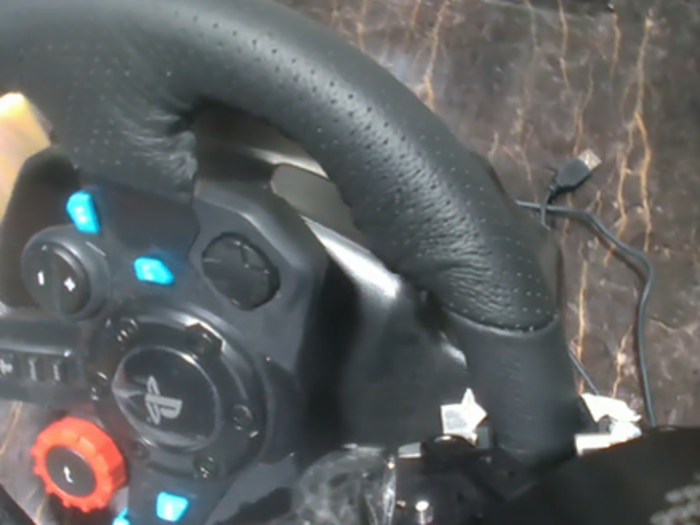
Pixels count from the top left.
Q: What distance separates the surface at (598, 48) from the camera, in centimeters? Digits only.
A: 52
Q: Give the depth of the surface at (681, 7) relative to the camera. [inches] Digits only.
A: 21
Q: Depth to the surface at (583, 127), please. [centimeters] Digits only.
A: 49
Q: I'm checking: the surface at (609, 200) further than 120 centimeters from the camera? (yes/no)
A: no
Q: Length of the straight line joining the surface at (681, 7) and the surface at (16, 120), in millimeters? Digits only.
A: 463
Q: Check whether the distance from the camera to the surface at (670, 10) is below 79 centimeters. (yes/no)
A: yes
